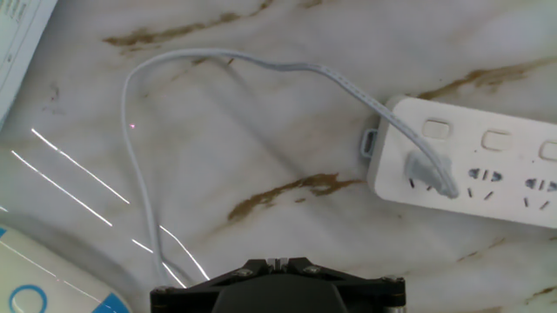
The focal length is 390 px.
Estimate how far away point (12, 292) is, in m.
0.292
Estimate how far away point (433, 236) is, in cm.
31.6
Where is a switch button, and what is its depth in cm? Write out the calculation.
Pixel: (498, 139)
Edge pixels: (482, 140), (511, 140)
Size in the image = 511 - 482 = 29 px
True size ≈ 2.0 cm
Distance from the camera = focal length * true size / size in the image = 390 * 2.0 / 29 = 26.9 cm
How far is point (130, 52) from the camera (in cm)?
28.1
